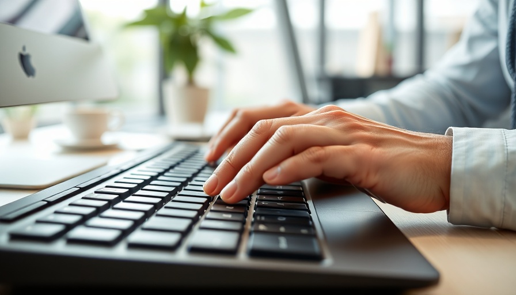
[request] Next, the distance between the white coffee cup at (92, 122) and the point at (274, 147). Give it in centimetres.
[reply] 52.5
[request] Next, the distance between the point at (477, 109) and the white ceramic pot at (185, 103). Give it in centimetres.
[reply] 76.7
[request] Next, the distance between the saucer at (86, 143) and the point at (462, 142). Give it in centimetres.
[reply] 68.1
